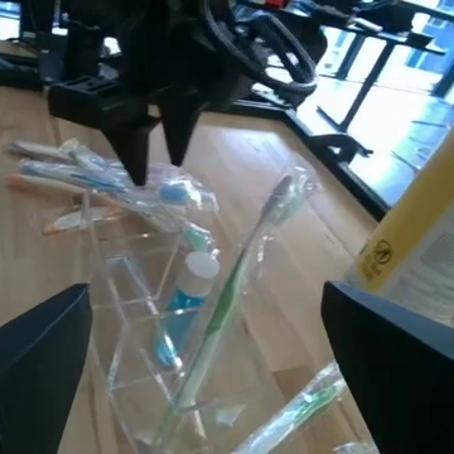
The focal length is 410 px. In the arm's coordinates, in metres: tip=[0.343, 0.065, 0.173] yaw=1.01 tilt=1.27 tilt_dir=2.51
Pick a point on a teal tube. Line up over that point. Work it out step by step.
Teal tube: pixel (187, 293)
Going straight down, the gripper lands: below the image
Offset right in the image ~ 0.020 m
Offset up in the image ~ 0.104 m
Image right, in the arm's axes = (cos(yaw), sin(yaw)) = (cos(1.01), sin(1.01)) = (0.532, 0.847)
Image up, in the arm's axes = (-sin(yaw), cos(yaw)) = (-0.847, 0.532)
Move = offset right * image right + offset up * image up = 0.020 * (0.532, 0.847) + 0.104 * (-0.847, 0.532) = (-0.077, 0.072) m
Target = tip + move = (0.343, 0.065) + (-0.077, 0.072) = (0.266, 0.137) m
Length of the move = sqrt((-0.077)**2 + 0.072**2) = 0.105 m
Already lined up (within 0.02 m)? 0.105 >= 0.02, so no
